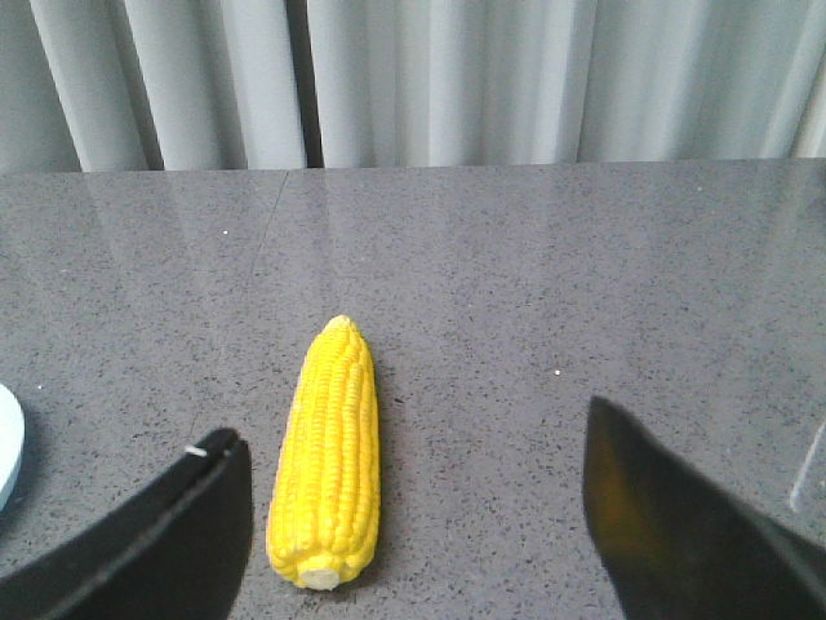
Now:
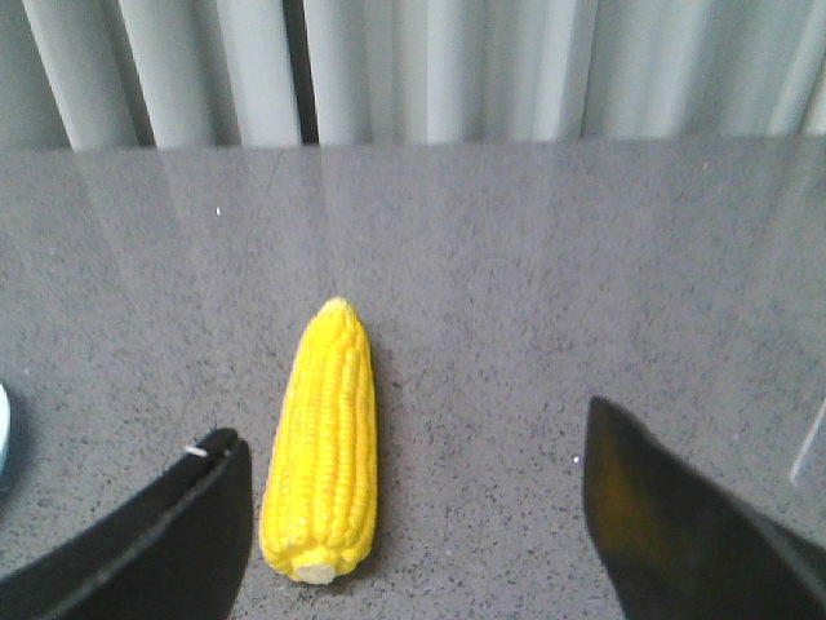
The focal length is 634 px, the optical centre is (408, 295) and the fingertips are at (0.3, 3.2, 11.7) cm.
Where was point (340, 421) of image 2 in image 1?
[344, 432]
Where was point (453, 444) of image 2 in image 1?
[454, 458]
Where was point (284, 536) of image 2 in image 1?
[290, 541]
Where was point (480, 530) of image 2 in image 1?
[480, 540]
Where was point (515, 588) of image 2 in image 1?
[513, 596]
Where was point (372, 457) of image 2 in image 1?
[375, 468]
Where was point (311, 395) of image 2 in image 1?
[316, 408]
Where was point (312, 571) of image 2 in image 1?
[317, 576]
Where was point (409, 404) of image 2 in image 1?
[411, 419]
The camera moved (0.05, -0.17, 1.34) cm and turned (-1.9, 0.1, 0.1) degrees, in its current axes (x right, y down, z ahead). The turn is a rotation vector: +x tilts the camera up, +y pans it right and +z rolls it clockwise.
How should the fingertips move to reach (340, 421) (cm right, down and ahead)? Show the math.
Same point in image 1: (344, 432)
Lens distortion: small, but the shift is too small to rely on once the turn is undone
Depth by eye ≈ 30.6 cm
Right of the camera = (x - centre x) * depth / focal length = (340 - 408) * 30.6 / 634 = -3.3 cm
Down from the camera = (y - centre y) * depth / focal length = (421 - 295) * 30.6 / 634 = 6.1 cm
Offset = (right, down, depth) - fingertips = (-3.3, 6.1, 30.6) - (0.3, 3.2, 11.7) = (-3.6, 2.9, 18.9) cm
Between the fingers? no
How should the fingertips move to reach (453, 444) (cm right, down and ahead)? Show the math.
Same point in image 1: (454, 458)
Lens distortion: small
Corrected for the turn = (454, 458) rotated by (1.9, -0.1, -0.1) degrees = (453, 436)
Shift in y = 436 - 444 = -8 px, too small to triangulate
Depth by eye ≈ 34.9 cm
Right of the camera = (x - centre x) * depth / focal length = (453 - 408) * 34.9 / 634 = 2.5 cm
Down from the camera = (y - centre y) * depth / focal length = (444 - 295) * 34.9 / 634 = 8.2 cm
Offset = (right, down, depth) - fingertips = (2.5, 8.2, 34.9) - (0.3, 3.2, 11.7) = (2.2, 5.0, 23.2) cm
Between the fingers? no
